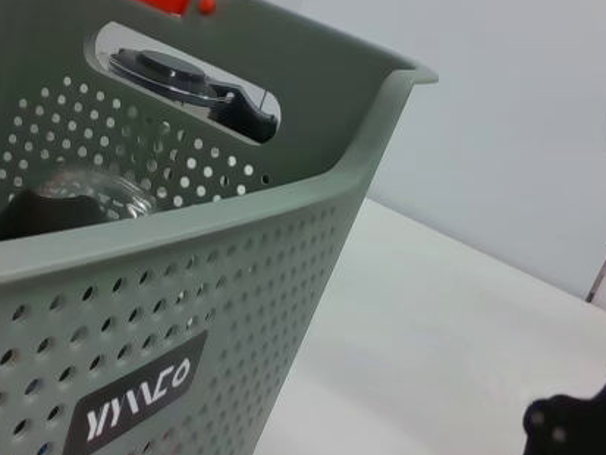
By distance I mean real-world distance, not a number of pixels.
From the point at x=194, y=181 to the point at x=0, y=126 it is 0.113 m.
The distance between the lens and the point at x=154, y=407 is 0.245 m.
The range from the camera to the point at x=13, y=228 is 0.338 m.
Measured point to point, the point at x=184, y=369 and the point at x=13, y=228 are 0.122 m apart.
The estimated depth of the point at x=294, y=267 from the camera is 0.307 m.
